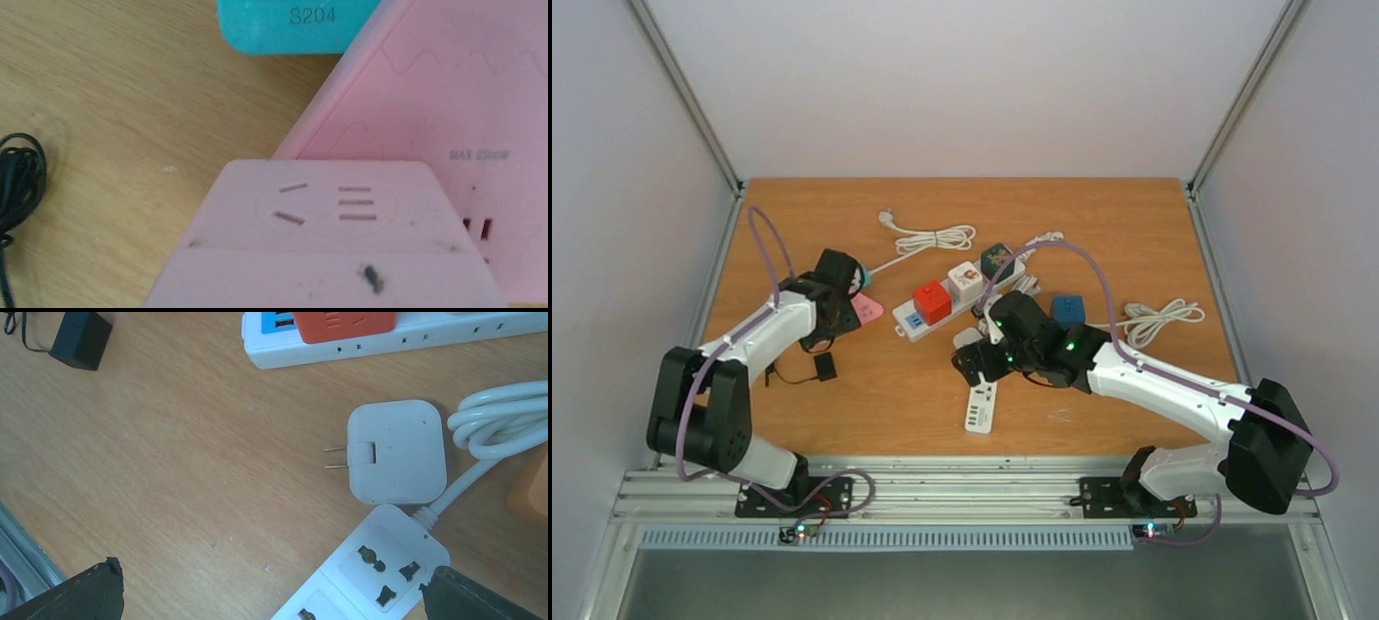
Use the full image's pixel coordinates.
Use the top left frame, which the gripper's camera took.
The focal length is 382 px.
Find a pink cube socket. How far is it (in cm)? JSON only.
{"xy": [326, 286], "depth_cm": 6.3}
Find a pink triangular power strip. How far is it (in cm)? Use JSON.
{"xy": [487, 129], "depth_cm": 9.6}
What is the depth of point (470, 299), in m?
0.06
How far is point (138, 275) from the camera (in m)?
0.16
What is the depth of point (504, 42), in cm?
9.0
